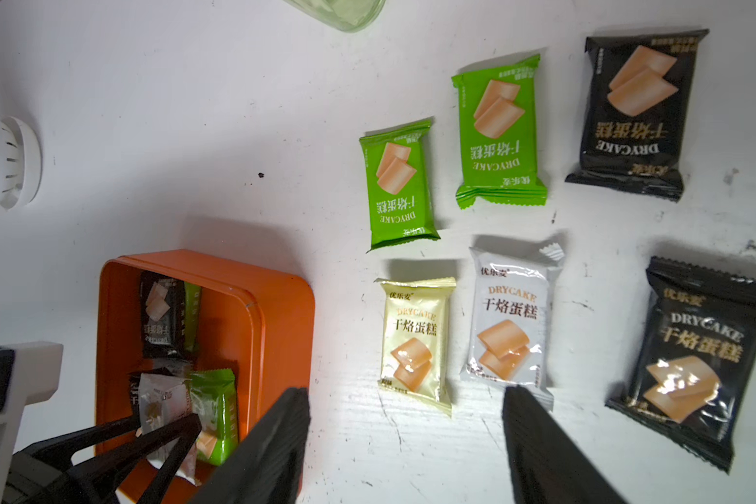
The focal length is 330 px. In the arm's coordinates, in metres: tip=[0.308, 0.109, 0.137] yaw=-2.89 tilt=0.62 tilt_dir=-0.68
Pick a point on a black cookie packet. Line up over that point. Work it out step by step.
Black cookie packet: at (711, 309)
Where the gripper would land: (476, 310)
Gap right in the image ≈ 0.111 m
Gap up in the image ≈ 0.012 m
Image right, in the arm's axes = (cos(yaw), sin(yaw)) = (cos(-2.89), sin(-2.89)) = (-0.969, -0.249)
Image up, in the arm's axes = (-sin(yaw), cos(yaw)) = (0.249, -0.969)
Move = gap right × image right + gap up × image up = 0.111 × (-0.969, -0.249) + 0.012 × (0.249, -0.969) = (-0.105, -0.039) m
New position = tip + move = (0.308, 0.109) + (-0.105, -0.039) = (0.203, 0.070) m
Distance to move = √((-0.105)² + (-0.039)²) = 0.112 m
Lined up before the move (within 0.02 m)? 0.112 ≥ 0.02, so no
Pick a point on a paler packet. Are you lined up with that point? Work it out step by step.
Paler packet: at (416, 301)
Where the gripper would land: (476, 310)
Gap right in the image ≈ -0.039 m
Gap up in the image ≈ 0.001 m
Image right, in the arm's axes = (cos(yaw), sin(yaw)) = (cos(-2.89), sin(-2.89)) = (-0.969, -0.249)
Image up, in the arm's axes = (-sin(yaw), cos(yaw)) = (0.249, -0.969)
Move = gap right × image right + gap up × image up = -0.039 × (-0.969, -0.249) + 0.001 × (0.249, -0.969) = (0.038, 0.009) m
New position = tip + move = (0.308, 0.109) + (0.038, 0.009) = (0.346, 0.118) m
Distance to move = √(0.038² + 0.009²) = 0.039 m
Lined up (within 0.02 m)? 0.039 ≥ 0.02, so no
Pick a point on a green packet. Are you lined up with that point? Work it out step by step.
Green packet: at (497, 90)
Where the gripper would land: (476, 310)
Gap right in the image ≈ 0.012 m
Gap up in the image ≈ 0.123 m
Image right, in the arm's axes = (cos(yaw), sin(yaw)) = (cos(-2.89), sin(-2.89)) = (-0.969, -0.249)
Image up, in the arm's axes = (-sin(yaw), cos(yaw)) = (0.249, -0.969)
Move = gap right × image right + gap up × image up = 0.012 × (-0.969, -0.249) + 0.123 × (0.249, -0.969) = (0.019, -0.122) m
New position = tip + move = (0.308, 0.109) + (0.019, -0.122) = (0.327, -0.013) m
Distance to move = √(0.019² + (-0.122)²) = 0.123 m
Lined up (within 0.02 m)? 0.123 ≥ 0.02, so no
